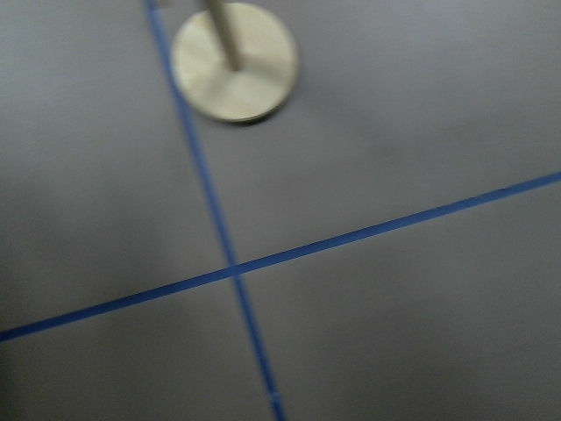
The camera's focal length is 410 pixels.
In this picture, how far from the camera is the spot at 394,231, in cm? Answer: Approximately 42 cm.
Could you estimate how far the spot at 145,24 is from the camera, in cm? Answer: 43 cm, roughly.
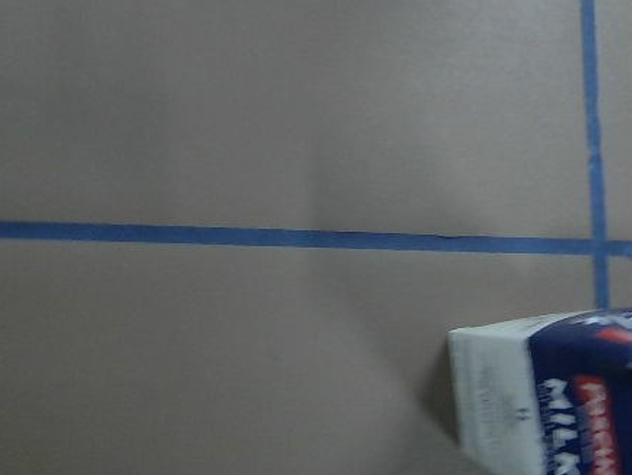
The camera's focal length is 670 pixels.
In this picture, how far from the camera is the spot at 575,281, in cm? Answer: Approximately 40 cm.
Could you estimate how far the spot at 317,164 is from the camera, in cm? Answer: 39 cm, roughly.
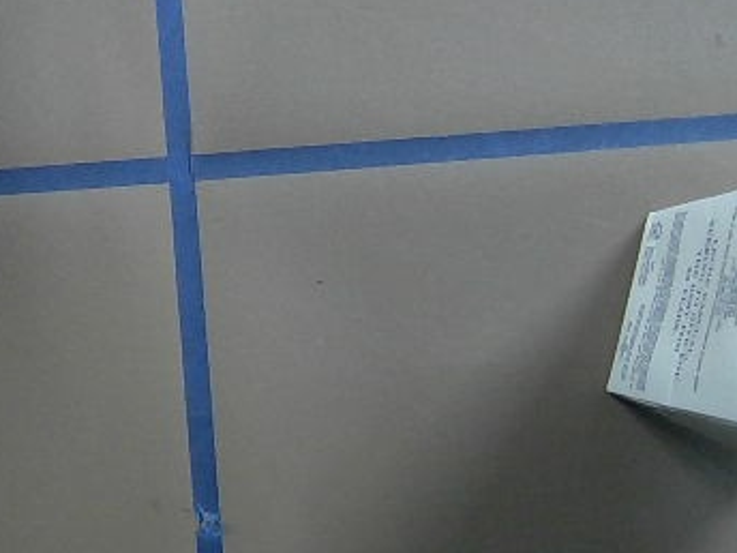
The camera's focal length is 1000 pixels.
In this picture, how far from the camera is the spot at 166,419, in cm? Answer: Approximately 37 cm.
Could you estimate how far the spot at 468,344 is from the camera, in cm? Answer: 38 cm, roughly.
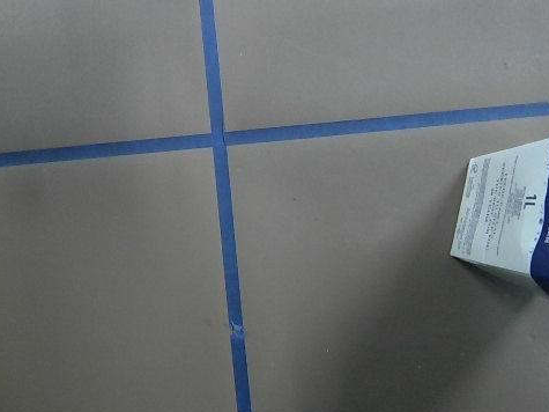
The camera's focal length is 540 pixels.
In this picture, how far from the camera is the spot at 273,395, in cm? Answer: Approximately 38 cm.
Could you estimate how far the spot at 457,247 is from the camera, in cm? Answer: 37 cm, roughly.
